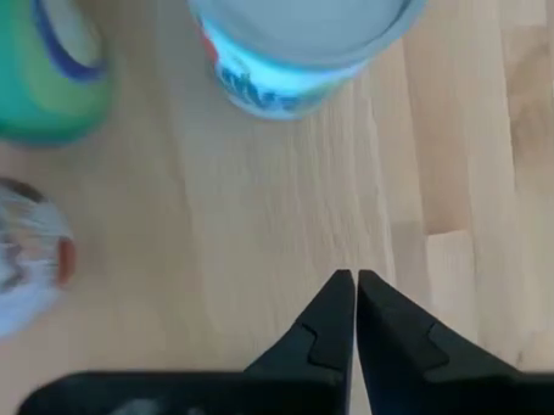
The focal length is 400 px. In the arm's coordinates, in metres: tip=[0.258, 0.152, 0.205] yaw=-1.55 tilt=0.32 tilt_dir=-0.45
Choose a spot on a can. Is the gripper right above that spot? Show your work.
Can: pixel (287, 46)
Where the gripper would land: (321, 247)
Offset right in the picture: about -0.021 m
Offset up in the picture: about 0.059 m
Picture right, in the arm's axes = (cos(yaw), sin(yaw)) = (cos(-1.55), sin(-1.55)) = (0.021, -1.000)
Picture up, in the arm's axes = (-sin(yaw), cos(yaw)) = (1.000, 0.021)
Move = offset right * picture right + offset up * picture up = -0.021 * (0.021, -1.000) + 0.059 * (1.000, 0.021) = (0.059, 0.022) m
Goal = tip + move = (0.258, 0.152) + (0.059, 0.022) = (0.317, 0.174) m
Distance to move = sqrt(0.059^2 + 0.022^2) = 0.063 m
Lined up (within 0.02 m)? 0.063 >= 0.02, so no
